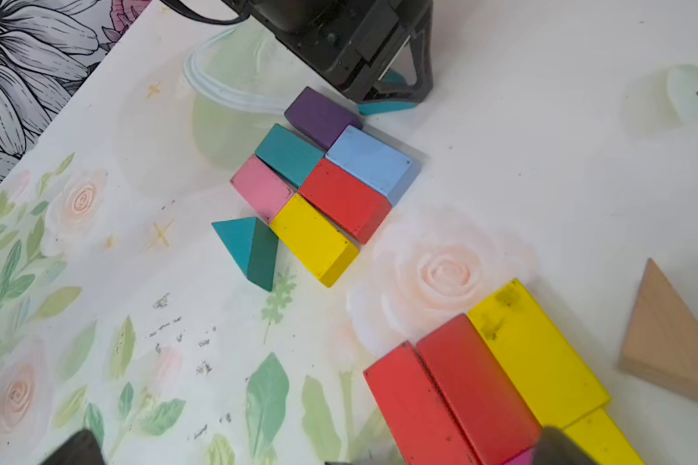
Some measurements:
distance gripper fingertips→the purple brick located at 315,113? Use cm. Roughly 25.8 centimetres
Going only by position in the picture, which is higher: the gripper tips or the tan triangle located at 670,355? The tan triangle located at 670,355
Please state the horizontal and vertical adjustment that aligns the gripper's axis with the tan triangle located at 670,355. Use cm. Right: 13.3 centimetres / down: 3.9 centimetres
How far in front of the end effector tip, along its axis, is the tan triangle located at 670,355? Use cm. Roughly 6.4 centimetres
